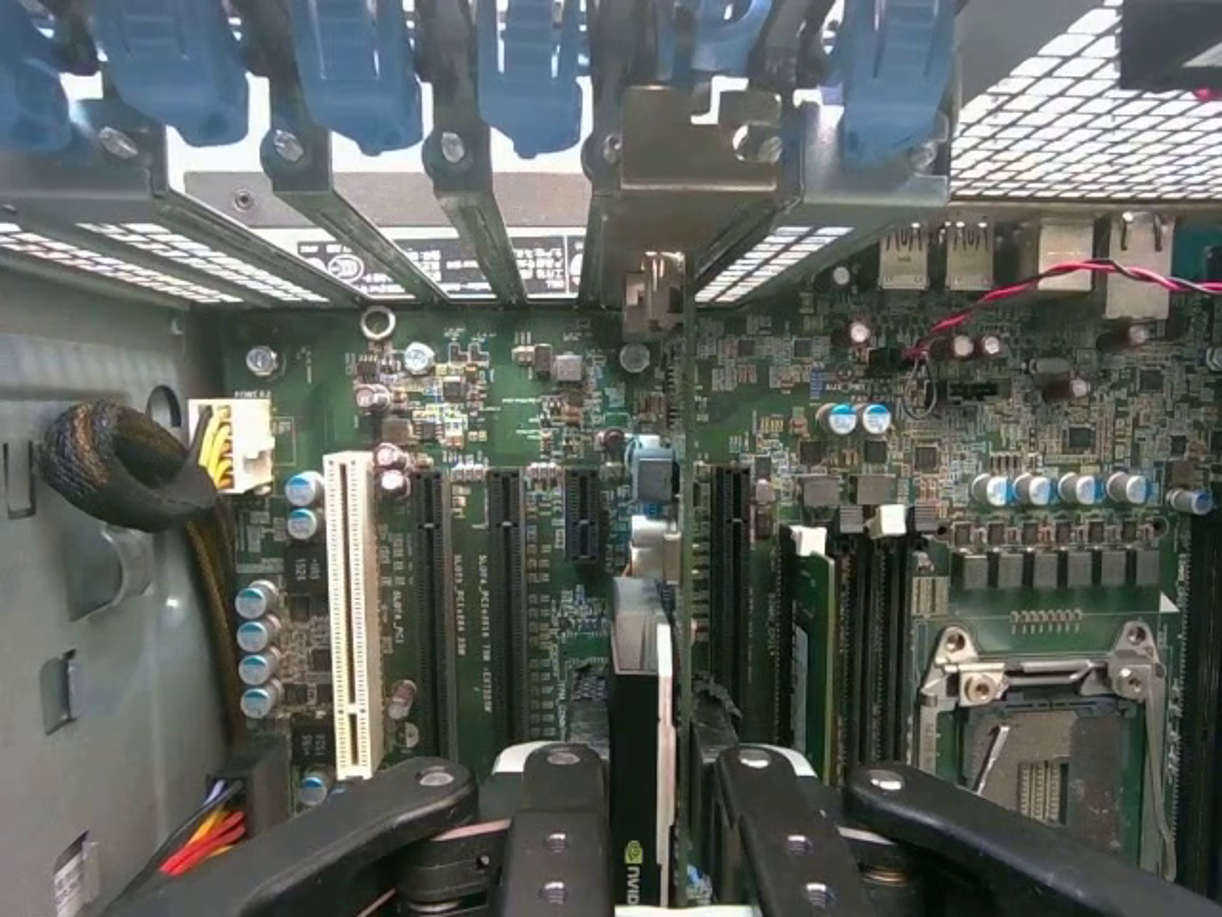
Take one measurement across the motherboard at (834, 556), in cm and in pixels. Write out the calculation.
True size ≈ 27.7 cm
Opposite edges: (238, 510), (1192, 584)
Size in pixels = √((1192 - 238)² + (584 - 510)²) = 957 px
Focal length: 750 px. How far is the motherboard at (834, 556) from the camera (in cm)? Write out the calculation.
Distance = focal length · true size / size in pixels = 750 · 27.7 / 957 = 21.7 cm
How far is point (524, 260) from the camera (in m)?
0.207
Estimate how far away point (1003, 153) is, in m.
0.142
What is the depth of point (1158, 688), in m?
0.223
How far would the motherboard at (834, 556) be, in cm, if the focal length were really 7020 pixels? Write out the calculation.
Distance = focal length · true size / size in pixels = 7020 · 27.7 / 957 = 203.2 cm
